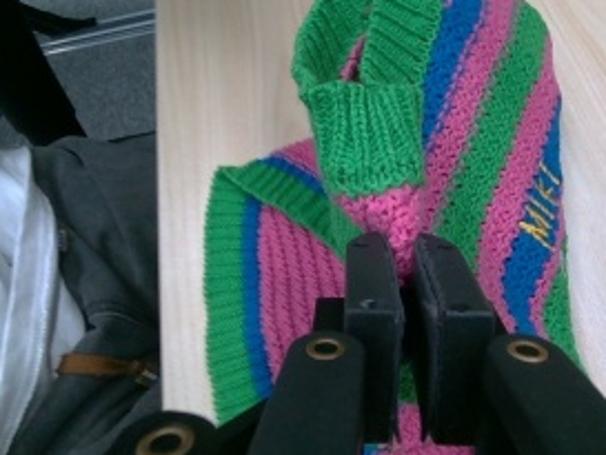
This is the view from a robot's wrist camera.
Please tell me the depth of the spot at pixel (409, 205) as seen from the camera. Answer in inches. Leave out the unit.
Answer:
4.0
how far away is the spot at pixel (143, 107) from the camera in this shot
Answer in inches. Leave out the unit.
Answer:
44.5
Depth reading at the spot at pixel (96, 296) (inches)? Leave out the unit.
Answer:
12.1
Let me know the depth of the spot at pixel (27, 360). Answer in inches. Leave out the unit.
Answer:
10.5
